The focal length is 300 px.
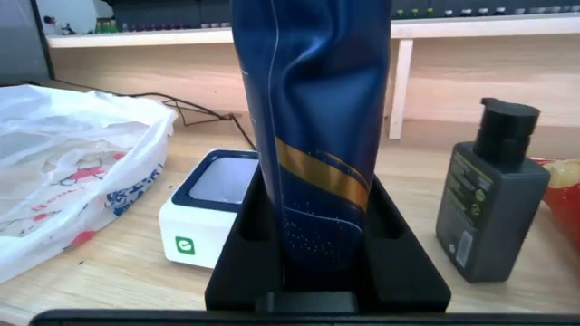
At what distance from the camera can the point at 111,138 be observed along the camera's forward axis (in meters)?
0.483

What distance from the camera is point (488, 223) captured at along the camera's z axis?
0.211 meters

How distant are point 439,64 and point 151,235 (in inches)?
19.73

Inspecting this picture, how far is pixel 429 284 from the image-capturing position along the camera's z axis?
67 millimetres

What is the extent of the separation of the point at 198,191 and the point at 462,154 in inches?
8.79

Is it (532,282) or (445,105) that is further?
(445,105)

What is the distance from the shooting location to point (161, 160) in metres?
0.414

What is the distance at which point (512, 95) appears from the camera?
49.0 centimetres

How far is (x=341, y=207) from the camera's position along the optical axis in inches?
2.69

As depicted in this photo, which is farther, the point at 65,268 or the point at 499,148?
the point at 65,268

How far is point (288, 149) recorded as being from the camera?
0.062m

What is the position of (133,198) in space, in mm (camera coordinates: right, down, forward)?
(-192, 44, 368)

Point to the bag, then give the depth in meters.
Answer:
[82, 167], 0.455 meters

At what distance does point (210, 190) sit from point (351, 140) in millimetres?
228

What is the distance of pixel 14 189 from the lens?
40.9 cm

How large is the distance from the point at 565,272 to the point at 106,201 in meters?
0.439

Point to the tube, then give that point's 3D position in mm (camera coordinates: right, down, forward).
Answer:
[313,118], at (5, -9, 58)

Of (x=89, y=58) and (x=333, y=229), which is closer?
(x=333, y=229)

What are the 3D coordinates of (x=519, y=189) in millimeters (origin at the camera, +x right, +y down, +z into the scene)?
(153, 18, 194)
